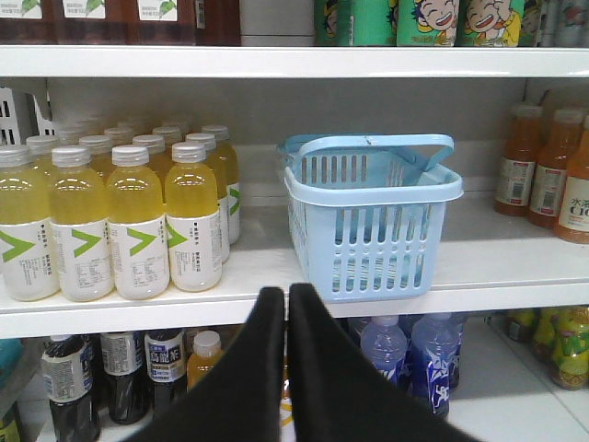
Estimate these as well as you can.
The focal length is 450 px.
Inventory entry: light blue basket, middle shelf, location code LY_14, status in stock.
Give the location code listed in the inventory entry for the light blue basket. LY_14
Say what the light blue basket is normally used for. Holding or carrying items
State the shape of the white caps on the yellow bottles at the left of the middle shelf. Round
What's the camera depth reading for point x=219, y=66? Use inches. Digits only. 18.3
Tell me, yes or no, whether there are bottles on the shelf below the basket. Yes
